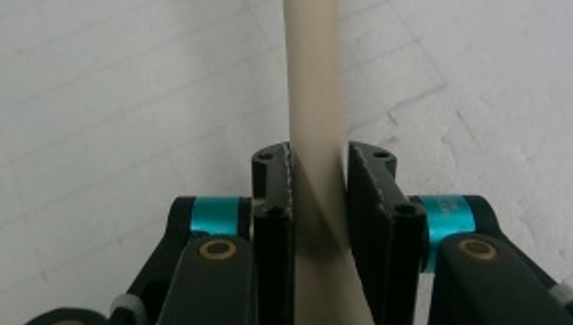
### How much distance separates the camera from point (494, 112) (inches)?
Around 5.7in

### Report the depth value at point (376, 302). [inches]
Around 3.2in

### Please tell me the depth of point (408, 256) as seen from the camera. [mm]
Around 76mm

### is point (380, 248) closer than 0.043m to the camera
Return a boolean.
False

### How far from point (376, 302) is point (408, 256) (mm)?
Around 12mm

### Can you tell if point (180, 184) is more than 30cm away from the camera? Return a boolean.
False

